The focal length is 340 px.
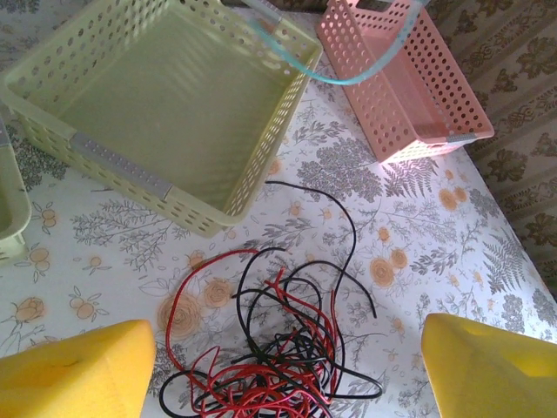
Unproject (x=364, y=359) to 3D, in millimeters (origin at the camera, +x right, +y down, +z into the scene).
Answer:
(94, 169, 382)

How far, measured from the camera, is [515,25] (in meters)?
0.60

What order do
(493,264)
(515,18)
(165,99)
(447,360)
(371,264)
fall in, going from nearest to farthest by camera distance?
(447,360) < (165,99) < (371,264) < (493,264) < (515,18)

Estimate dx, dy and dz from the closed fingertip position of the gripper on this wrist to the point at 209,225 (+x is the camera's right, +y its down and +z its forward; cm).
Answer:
(-7.0, -1.9, 22.6)

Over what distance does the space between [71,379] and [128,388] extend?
2.1cm

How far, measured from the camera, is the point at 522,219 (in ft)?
2.18

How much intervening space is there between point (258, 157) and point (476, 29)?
56.2 centimetres

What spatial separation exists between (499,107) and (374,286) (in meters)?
0.48

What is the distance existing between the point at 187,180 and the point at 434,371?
1.049 ft

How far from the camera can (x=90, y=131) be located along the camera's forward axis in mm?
337

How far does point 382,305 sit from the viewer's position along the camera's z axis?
422mm

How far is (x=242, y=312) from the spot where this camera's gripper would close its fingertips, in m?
0.26

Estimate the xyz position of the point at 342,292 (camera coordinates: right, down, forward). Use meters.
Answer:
(0.073, 0.098, 0.404)

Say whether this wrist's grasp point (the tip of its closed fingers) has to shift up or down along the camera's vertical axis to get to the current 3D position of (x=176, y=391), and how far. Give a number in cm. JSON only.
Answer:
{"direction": "down", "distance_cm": 12.2}

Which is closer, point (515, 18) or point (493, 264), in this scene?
point (493, 264)

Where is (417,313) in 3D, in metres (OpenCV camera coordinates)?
(0.178, 0.136, 0.443)

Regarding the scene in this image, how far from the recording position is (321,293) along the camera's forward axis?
0.39 m

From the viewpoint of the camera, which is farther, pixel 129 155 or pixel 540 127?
pixel 540 127

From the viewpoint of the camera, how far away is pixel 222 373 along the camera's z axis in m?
0.29

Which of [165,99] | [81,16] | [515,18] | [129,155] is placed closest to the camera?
[81,16]

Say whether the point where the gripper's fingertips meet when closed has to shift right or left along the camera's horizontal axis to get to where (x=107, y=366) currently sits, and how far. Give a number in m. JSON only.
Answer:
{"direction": "left", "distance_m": 0.039}

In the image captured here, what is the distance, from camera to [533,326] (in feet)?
1.77

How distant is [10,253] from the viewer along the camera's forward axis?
0.25 meters

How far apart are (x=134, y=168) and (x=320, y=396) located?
0.809 ft

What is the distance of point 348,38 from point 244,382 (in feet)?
1.61

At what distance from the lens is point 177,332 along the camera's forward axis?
30.8 centimetres

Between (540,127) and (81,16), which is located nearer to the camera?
(81,16)
